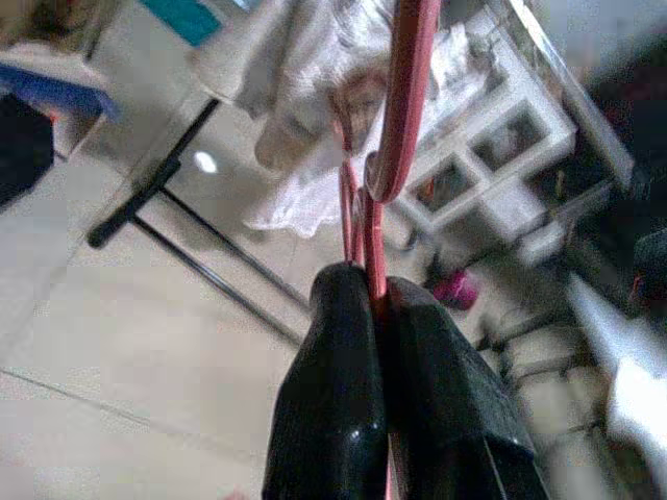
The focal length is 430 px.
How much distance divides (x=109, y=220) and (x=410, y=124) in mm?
1023

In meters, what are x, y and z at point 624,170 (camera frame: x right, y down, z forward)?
(0.589, -0.163, 0.858)

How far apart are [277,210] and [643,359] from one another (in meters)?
0.95

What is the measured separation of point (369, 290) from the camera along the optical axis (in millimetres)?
85

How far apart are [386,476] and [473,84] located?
0.87 m

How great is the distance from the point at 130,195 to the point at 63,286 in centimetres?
28.3

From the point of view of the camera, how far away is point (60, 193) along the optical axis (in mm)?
916

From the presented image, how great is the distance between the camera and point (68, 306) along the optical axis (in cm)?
82.6

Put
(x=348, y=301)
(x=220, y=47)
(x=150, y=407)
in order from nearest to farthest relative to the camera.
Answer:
(x=348, y=301), (x=220, y=47), (x=150, y=407)

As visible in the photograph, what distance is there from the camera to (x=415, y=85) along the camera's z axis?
62 mm

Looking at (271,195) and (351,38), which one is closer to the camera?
(351,38)

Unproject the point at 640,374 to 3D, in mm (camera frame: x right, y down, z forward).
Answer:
(611, 251, 846)

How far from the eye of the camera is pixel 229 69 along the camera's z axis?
72.2cm

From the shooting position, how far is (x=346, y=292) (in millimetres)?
80

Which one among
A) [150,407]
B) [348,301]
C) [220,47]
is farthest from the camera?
[150,407]

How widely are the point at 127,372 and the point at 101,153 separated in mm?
534

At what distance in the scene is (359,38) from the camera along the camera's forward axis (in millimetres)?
715

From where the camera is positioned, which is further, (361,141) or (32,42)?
(32,42)

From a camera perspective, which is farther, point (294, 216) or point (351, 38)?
point (294, 216)

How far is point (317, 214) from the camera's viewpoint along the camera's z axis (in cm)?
96.1

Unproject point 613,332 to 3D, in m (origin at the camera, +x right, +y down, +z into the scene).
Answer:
(0.622, 0.187, 0.944)

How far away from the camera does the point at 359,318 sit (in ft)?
0.24

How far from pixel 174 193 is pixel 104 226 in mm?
240
